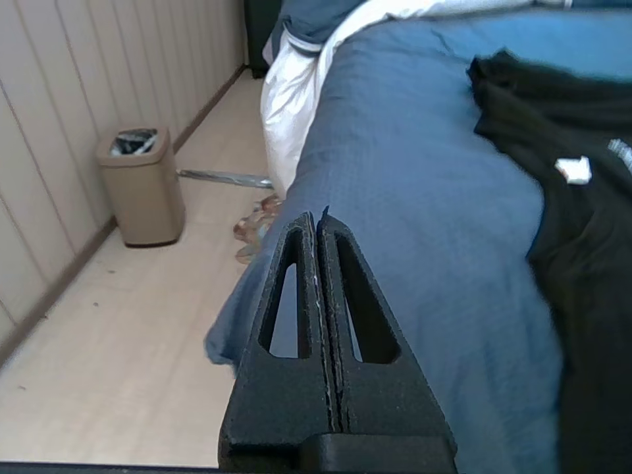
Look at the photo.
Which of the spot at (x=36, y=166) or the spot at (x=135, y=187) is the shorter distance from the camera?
The spot at (x=36, y=166).

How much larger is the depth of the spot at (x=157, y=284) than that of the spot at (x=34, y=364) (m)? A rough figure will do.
0.21 metres.

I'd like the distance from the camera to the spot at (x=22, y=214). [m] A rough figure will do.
1.04 metres.

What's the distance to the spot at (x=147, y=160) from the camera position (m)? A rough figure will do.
1.19 metres.

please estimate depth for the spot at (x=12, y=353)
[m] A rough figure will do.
1.10 metres.

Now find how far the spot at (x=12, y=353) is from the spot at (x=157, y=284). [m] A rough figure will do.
0.43 metres.

